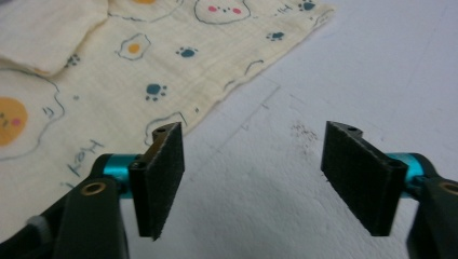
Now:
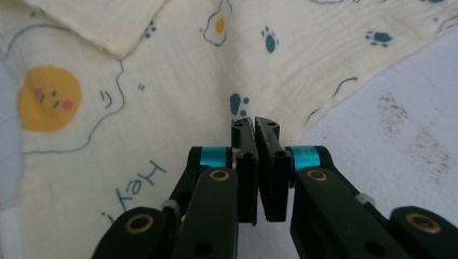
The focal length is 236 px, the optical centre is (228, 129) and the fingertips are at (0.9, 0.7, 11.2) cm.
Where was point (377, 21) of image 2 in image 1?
[273, 26]
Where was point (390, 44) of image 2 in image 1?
[283, 38]
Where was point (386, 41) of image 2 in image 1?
[280, 36]
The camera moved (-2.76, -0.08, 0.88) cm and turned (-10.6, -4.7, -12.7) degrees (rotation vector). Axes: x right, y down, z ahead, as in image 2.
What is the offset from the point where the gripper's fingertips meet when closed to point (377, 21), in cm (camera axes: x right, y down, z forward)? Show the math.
In image 1: (273, 26)
Lens distortion: small
Corrected for the turn = (273, 26) rotated by (10.6, 4.7, 12.7) degrees = (329, -17)
Disparity in x = 329 - 377 = -48 px
Pixels from centre = 329 - 228 = 101 px
Depth = (focal length * move right - pixels from centre * move ahead) / disparity = (236 * (-2.76) - 101 * 0.88) / (-48) = (-651.36 - 88.88) / (-48) = -740.24 / (-48) = 15.4 cm
Right of the camera ≈ 9.8 cm
Down from the camera ≈ -7.2 cm
Offset = (right, down, depth) - fingertips = (9.8, -7.2, 15.4) - (0.9, 0.7, 11.2) = (8.9, -7.9, 4.2) cm
Between the fingers? no
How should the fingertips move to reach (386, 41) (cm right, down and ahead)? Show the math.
In image 1: (280, 36)
Lens distortion: small
Corrected for the turn = (280, 36) rotated by (10.6, 4.7, 12.7) degrees = (334, -4)
Disparity in x = 334 - 386 = -52 px
Pixels from centre = 334 - 228 = 106 px
Depth = (focal length * move right - pixels from centre * move ahead) / disparity = (236 * (-2.76) - 106 * 0.88) / (-52) = (-651.36 - 93.28) / (-52) = -744.64 / (-52) = 14.3 cm
Right of the camera = (x - centre x) * depth / focal length = (386 - 228) * 14.3 / 236 = 9.6 cm
Down from the camera = (y - centre y) * depth / focal length = (41 - 129) * 14.3 / 236 = -5.3 cm
Offset = (right, down, depth) - fingertips = (9.6, -5.3, 14.3) - (0.9, 0.7, 11.2) = (8.7, -6.0, 3.1) cm
Between the fingers? no
